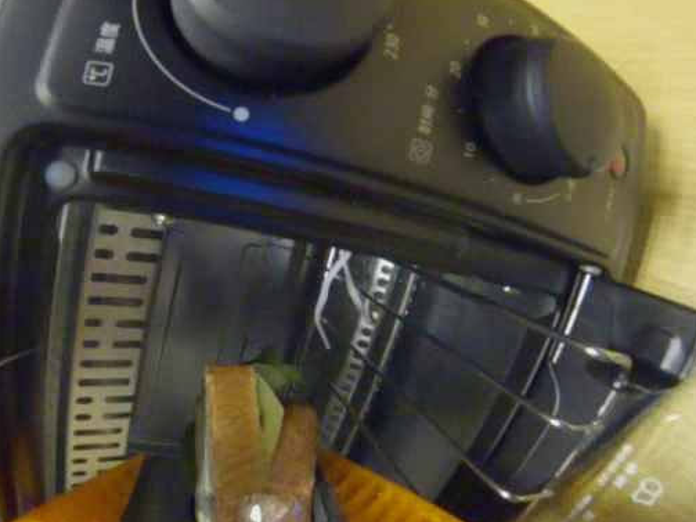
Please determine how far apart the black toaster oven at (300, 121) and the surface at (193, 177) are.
2.0 cm.

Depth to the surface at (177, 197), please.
6.8 cm.

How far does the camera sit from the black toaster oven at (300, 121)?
6.9 cm.

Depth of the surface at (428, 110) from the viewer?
7.7 cm.

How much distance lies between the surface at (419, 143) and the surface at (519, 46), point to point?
3.4 cm.

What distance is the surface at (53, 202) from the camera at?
6.1 cm.

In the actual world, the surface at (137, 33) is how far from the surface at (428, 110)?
5.1 cm.

